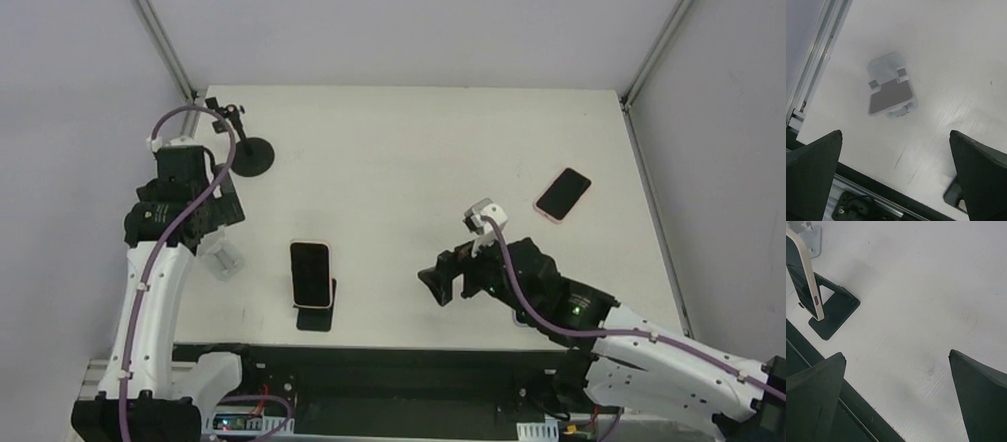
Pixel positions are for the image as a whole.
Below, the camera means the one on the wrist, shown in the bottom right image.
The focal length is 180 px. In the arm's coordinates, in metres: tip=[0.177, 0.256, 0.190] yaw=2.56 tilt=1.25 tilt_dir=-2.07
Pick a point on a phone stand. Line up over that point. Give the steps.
Phone stand: pixel (836, 310)
Where the gripper would land: (923, 378)
Error right in the picture ≈ -0.182 m
Error up in the picture ≈ 0.149 m
Picture right, in the arm's axes = (cos(yaw), sin(yaw)) = (cos(2.56), sin(2.56)) = (-0.836, 0.549)
Picture up, in the arm's axes = (-sin(yaw), cos(yaw)) = (-0.549, -0.836)
Move = error right × picture right + error up × picture up = -0.182 × (-0.836, 0.549) + 0.149 × (-0.549, -0.836) = (0.070, -0.224) m
Target = tip + move = (0.177, 0.256) + (0.070, -0.224) = (0.247, 0.032) m
Length of the move = √(0.070² + (-0.224)²) = 0.235 m
Lined up before moving (within 0.02 m)? 0.235 ≥ 0.02, so no
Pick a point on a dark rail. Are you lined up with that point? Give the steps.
Dark rail: pixel (853, 394)
Where the gripper would land: (923, 378)
Error right in the picture ≈ -0.133 m
Error up in the picture ≈ -0.025 m
Picture right, in the arm's axes = (cos(yaw), sin(yaw)) = (cos(2.56), sin(2.56)) = (-0.836, 0.549)
Picture up, in the arm's axes = (-sin(yaw), cos(yaw)) = (-0.549, -0.836)
Move = error right × picture right + error up × picture up = -0.133 × (-0.836, 0.549) + (-0.025) × (-0.549, -0.836) = (0.125, -0.052) m
Target = tip + move = (0.177, 0.256) + (0.125, -0.052) = (0.302, 0.204) m
Length of the move = √(0.125² + (-0.052)²) = 0.135 m
Lined up (within 0.02 m)? 0.135 ≥ 0.02, so no
